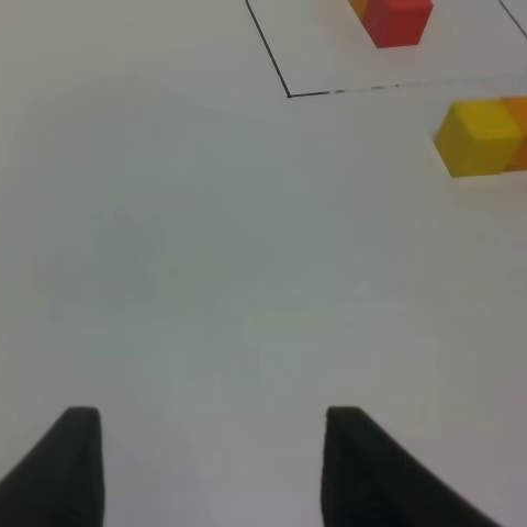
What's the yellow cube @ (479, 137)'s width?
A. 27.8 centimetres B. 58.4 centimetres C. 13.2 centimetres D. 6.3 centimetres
D
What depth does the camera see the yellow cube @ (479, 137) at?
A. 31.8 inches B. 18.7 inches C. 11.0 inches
B
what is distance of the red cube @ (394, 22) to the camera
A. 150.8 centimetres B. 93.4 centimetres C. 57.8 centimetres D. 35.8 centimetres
C
